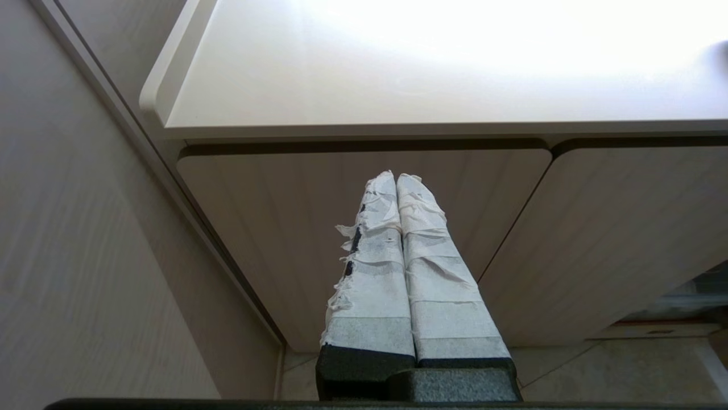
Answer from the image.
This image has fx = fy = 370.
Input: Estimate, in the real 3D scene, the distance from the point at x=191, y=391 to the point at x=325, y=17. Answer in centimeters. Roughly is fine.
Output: About 57 centimeters
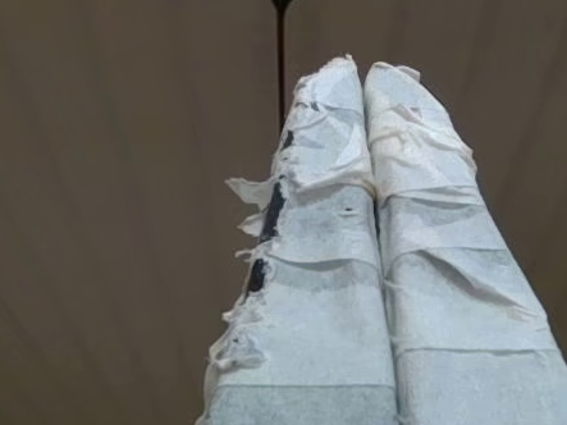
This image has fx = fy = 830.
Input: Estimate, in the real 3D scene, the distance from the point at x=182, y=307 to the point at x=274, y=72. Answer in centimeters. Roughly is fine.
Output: About 33 centimeters
